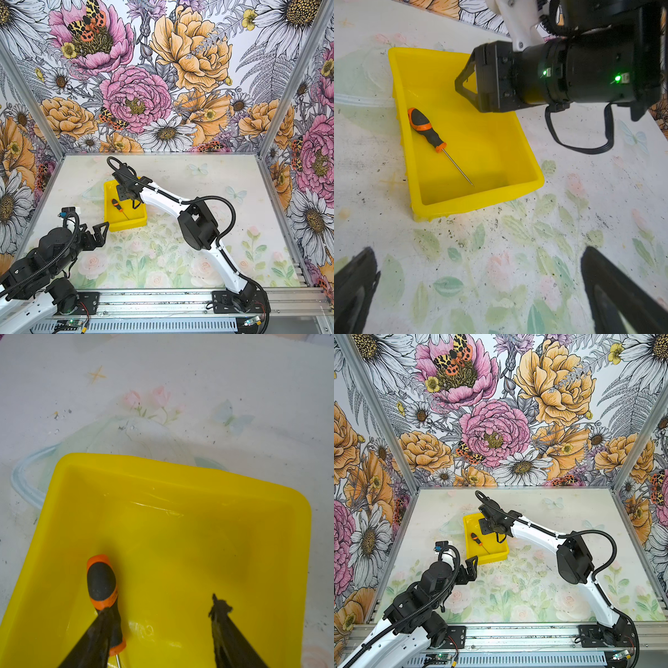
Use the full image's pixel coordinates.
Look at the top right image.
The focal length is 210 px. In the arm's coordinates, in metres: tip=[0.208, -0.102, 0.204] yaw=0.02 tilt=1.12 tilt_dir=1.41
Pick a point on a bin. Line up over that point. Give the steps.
Bin: at (480, 201)
Spot straight below the gripper: (418, 286)
Error right in the image ≈ 0.047 m
Error up in the image ≈ 0.074 m
Image right, in the arm's axes = (cos(yaw), sin(yaw)) = (cos(0.02), sin(0.02)) = (1.000, 0.020)
Image up, in the arm's axes = (-sin(yaw), cos(yaw)) = (-0.020, 1.000)
Move = error right × image right + error up × image up = 0.047 × (1.000, 0.020) + 0.074 × (-0.020, 1.000) = (0.046, 0.075) m
New position = tip + move = (0.208, -0.102) + (0.046, 0.075) = (0.254, -0.027) m
Distance to move = √(0.046² + 0.075²) = 0.088 m
Already lined up (within 0.02 m)? 0.088 ≥ 0.02, so no
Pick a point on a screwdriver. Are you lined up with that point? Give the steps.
Screwdriver: at (426, 130)
Spot straight below the gripper: (418, 286)
Error right in the image ≈ -0.021 m (as if seen from straight overhead; perspective puts the point's pixel right of the landing spot)
Error up in the image ≈ 0.195 m
Image right, in the arm's axes = (cos(yaw), sin(yaw)) = (cos(0.02), sin(0.02)) = (1.000, 0.020)
Image up, in the arm's axes = (-sin(yaw), cos(yaw)) = (-0.020, 1.000)
Move = error right × image right + error up × image up = -0.021 × (1.000, 0.020) + 0.195 × (-0.020, 1.000) = (-0.025, 0.195) m
New position = tip + move = (0.208, -0.102) + (-0.025, 0.195) = (0.183, 0.093) m
Distance to move = √((-0.025)² + 0.195²) = 0.197 m
Lined up (within 0.02 m)? 0.197 ≥ 0.02, so no
